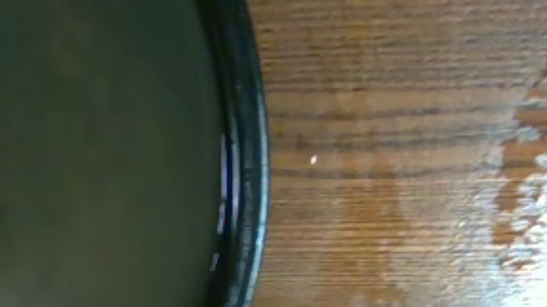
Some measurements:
Input: Straight-line distance, the spot at pixel (141, 46) to the spot at pixel (504, 113) in cm? No need to be exact.
Output: 11 centimetres
Input: Compared with the spot at pixel (227, 71), is the spot at pixel (441, 277) farther from the camera? Write 1 for yes and 0 for no.
Output: 1
Input: Quick one: depth of the spot at pixel (256, 292) in cm? No need to be exact.
Output: 22 centimetres
Input: How far away from the viewer does the spot at pixel (504, 113) sit in cm? No need to be exact.
Output: 19 centimetres
Input: Less than 10 centimetres between the lens and the spot at pixel (140, 166)? Write 1 for yes and 0 for no.
Output: 0
Input: Report the point-to-point distance between the spot at pixel (227, 71) and the spot at pixel (483, 225). (Unit: cm) No need to be exact.
Output: 10 centimetres
Input: Estimate how far the spot at pixel (140, 166) lies from the spot at pixel (441, 277) in the physical scene. (Unit: cm) No need to be exact.
Output: 11 centimetres
